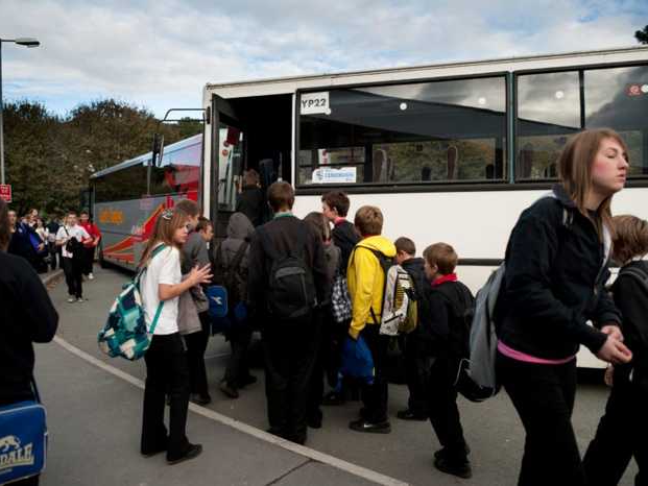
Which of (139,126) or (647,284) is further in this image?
(139,126)

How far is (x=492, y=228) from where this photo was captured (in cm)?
568

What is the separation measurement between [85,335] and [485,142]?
6.64 meters

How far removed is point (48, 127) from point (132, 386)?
33.2 metres

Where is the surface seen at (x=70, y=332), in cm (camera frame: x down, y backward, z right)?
(142, -918, -403)

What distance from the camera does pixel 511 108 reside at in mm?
5742

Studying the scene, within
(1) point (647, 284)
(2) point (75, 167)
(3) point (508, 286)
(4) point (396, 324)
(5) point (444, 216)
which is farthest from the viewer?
(2) point (75, 167)

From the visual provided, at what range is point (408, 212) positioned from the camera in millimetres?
6008

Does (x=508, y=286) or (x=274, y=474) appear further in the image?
(x=274, y=474)

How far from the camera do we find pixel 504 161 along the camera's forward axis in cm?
574

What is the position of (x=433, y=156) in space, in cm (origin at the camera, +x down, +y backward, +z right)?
(-91, -604, 115)

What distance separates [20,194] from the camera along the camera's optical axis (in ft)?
100

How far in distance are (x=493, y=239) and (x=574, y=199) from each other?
11.3 feet

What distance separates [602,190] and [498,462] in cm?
243

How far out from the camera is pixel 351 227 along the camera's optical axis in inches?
206

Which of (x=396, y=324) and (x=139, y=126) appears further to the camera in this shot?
(x=139, y=126)

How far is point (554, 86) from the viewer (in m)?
5.61

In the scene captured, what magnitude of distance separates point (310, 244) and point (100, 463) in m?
2.13

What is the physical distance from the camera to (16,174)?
30.6 metres

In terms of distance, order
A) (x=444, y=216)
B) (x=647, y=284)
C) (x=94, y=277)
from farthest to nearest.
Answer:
(x=94, y=277) > (x=444, y=216) > (x=647, y=284)

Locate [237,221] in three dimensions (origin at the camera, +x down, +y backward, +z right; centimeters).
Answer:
(-22, -580, -87)

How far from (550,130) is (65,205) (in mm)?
33909

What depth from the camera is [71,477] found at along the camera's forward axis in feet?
12.5
